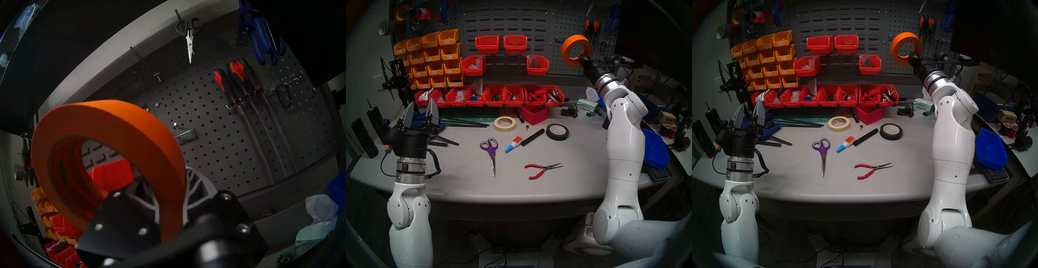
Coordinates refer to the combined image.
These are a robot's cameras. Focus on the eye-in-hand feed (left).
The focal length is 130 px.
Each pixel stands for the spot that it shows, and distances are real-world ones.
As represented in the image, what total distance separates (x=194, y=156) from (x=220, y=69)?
0.782 ft

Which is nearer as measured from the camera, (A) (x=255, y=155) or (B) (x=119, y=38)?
(A) (x=255, y=155)

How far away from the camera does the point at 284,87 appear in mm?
286

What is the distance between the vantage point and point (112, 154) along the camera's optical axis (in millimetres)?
449

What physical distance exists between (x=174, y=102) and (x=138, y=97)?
129 millimetres

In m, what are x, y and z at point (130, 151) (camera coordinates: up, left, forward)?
(-0.010, 0.023, 0.074)

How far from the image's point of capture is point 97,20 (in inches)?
15.16

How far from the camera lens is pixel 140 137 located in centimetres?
7.0

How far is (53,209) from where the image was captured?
45.7 cm

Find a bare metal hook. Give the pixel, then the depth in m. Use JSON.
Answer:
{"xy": [180, 135], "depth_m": 0.366}

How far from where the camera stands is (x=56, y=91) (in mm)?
790

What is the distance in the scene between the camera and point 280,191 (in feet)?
0.942

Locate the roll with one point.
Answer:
(131, 120)

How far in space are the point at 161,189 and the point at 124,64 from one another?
0.661 metres

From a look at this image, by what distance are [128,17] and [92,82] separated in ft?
1.268

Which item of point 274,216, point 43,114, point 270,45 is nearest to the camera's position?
point 270,45

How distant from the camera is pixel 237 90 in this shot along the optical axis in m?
0.306

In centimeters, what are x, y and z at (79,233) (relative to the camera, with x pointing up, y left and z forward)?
(-32.8, 29.6, 34.8)

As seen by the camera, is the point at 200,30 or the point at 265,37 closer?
the point at 265,37
